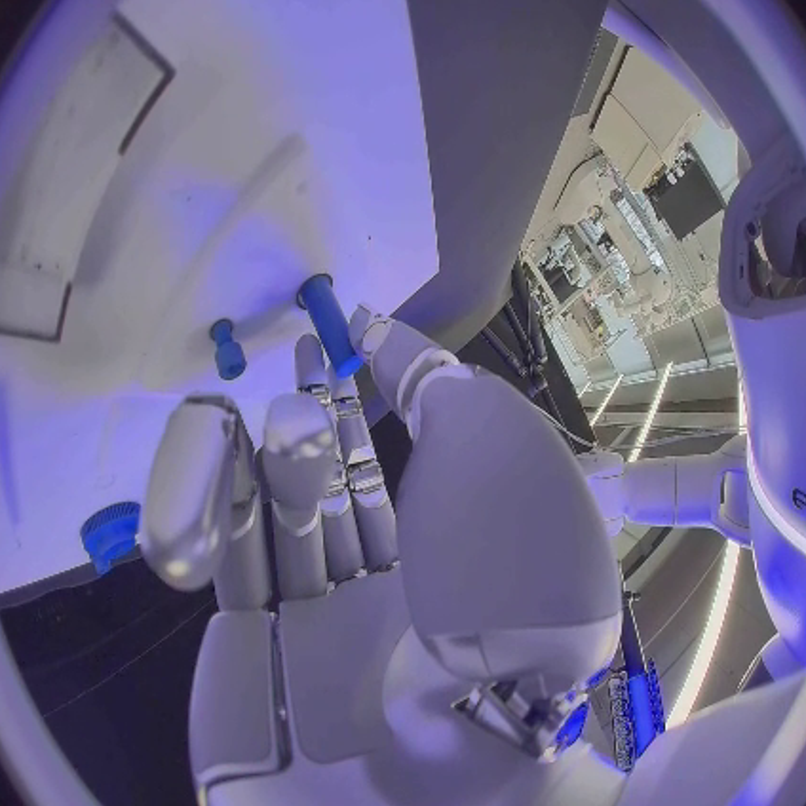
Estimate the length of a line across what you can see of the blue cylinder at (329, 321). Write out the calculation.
Physical size ~ 4.6 cm
Edge pixels: (308, 279), (354, 371)
Size in pixels = sqrt((354 - 308)**2 + (371 - 279)**2) = 103 px
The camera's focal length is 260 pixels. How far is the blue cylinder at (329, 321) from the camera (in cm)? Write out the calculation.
Distance from the camera = focal length * physical size / size in pixels = 260 * 4.6 / 103 = 11.6 cm
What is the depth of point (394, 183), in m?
0.109
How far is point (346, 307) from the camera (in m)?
0.165
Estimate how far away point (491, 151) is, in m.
0.127
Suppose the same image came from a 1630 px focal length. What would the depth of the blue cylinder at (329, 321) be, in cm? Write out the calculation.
Distance from the camera = focal length * physical size / size in pixels = 1630 * 4.6 / 103 = 72.8 cm
